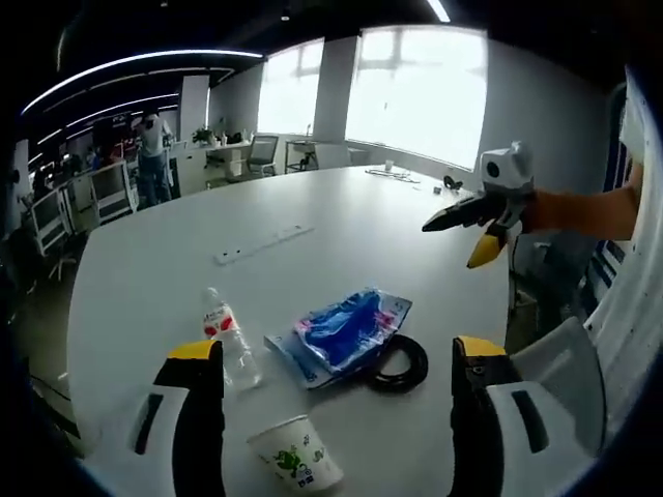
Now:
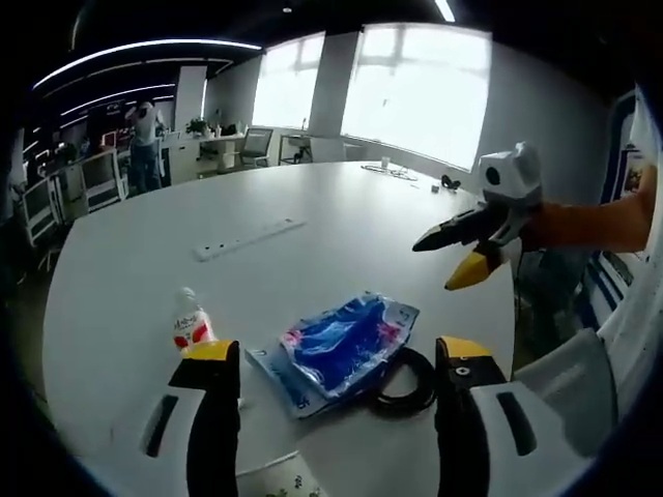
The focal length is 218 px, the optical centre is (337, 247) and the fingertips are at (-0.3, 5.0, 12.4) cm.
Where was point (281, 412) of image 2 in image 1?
[293, 385]
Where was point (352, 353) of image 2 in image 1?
[353, 336]
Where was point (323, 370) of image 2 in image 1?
[328, 350]
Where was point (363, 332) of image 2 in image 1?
[361, 320]
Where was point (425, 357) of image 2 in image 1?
[417, 342]
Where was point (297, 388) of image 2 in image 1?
[307, 364]
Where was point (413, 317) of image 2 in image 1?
[407, 308]
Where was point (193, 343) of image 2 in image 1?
[221, 331]
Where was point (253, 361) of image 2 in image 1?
[271, 346]
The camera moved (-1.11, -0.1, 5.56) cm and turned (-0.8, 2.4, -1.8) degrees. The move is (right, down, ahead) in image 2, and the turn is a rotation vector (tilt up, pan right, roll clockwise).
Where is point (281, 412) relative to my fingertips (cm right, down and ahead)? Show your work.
Match in image 1: (293, 385)
Lens distortion: too large to triangulate
Estimated depth ≈ 17.8 cm
Right of the camera ≈ -6.0 cm
Down from the camera ≈ 17.7 cm
From the fingertips = (right, down, depth) - fingertips = (-6.0, 17.7, 17.8) - (-0.3, 5.0, 12.4) = (-5.7, 12.7, 5.4) cm
Would the fingertips close on that exact spot? no
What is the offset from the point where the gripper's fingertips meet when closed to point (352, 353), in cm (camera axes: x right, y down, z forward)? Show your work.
Match in image 1: (353, 336)
Lens distortion: too large to triangulate
Estimated depth ≈ 21.6 cm
Right of the camera ≈ 1.6 cm
Down from the camera ≈ 11.5 cm
From the fingertips = (right, down, depth) - fingertips = (1.6, 11.5, 21.6) - (-0.3, 5.0, 12.4) = (1.9, 6.5, 9.2) cm
Would the fingertips close on that exact spot? no
